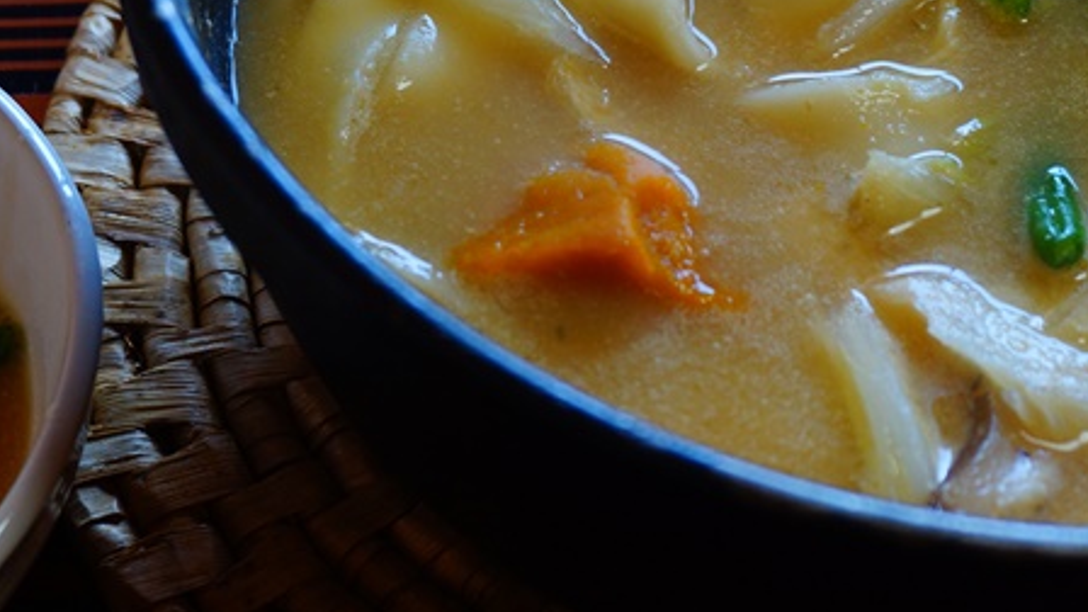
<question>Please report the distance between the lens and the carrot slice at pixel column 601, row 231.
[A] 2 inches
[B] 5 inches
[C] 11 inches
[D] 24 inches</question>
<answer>[C] 11 inches</answer>
